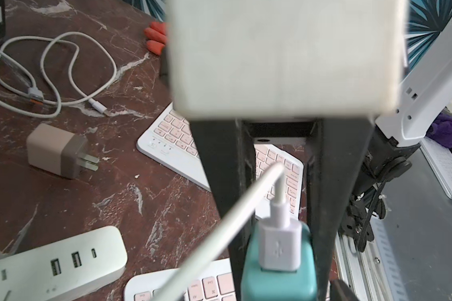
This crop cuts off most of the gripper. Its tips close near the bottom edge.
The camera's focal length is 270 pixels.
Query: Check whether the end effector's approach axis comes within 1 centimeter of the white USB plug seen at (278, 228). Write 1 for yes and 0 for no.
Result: 0
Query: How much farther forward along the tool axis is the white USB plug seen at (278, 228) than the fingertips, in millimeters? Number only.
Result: 5
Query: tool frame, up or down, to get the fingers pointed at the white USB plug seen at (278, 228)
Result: up
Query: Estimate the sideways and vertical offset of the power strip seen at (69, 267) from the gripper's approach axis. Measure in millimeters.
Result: left by 150, then down by 97
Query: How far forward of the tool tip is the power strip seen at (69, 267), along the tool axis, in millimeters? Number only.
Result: 88
